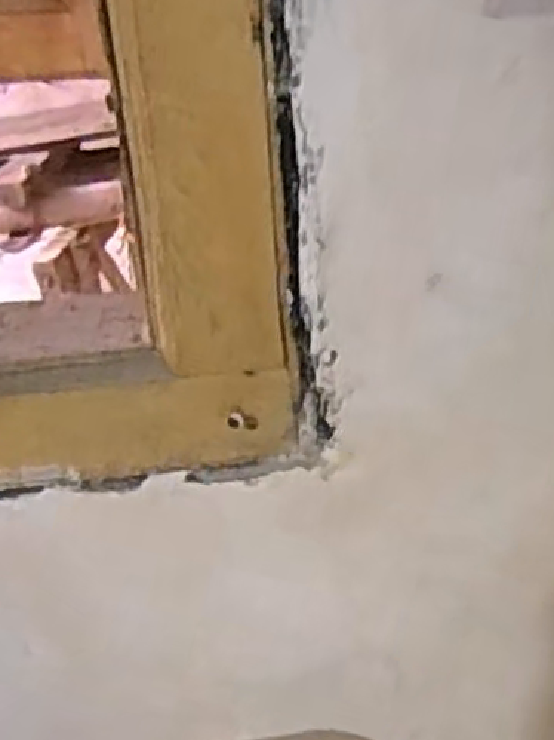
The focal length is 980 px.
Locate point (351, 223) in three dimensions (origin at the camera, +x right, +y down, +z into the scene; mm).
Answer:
(30, -56, 388)

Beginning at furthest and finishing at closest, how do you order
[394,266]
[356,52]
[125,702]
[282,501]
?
[125,702]
[282,501]
[394,266]
[356,52]

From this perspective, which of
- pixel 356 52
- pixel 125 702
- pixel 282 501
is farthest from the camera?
pixel 125 702

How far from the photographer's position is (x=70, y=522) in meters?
0.444

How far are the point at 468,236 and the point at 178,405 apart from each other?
14.1 centimetres

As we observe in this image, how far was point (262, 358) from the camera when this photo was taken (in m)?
0.417

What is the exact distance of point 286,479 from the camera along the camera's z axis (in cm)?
44.2

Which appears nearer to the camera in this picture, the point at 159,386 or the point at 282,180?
the point at 282,180

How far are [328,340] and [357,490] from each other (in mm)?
77

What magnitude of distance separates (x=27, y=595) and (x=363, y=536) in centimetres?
15.9

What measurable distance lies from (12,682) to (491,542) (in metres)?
0.247

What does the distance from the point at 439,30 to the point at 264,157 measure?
7.7cm

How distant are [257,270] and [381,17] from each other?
10.4 centimetres

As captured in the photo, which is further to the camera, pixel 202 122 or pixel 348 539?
pixel 348 539

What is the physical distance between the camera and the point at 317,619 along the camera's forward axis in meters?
0.479

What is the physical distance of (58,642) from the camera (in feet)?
1.554

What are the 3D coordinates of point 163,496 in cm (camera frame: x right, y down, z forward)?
(-5.1, 5.7, 44.2)

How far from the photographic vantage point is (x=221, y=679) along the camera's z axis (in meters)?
0.497

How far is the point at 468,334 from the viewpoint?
41.5 cm

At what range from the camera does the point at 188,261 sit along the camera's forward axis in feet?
1.297

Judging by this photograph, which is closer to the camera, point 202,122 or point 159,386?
point 202,122

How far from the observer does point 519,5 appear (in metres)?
0.348

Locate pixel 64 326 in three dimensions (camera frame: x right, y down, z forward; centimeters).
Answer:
(-9.4, -1.8, 45.1)
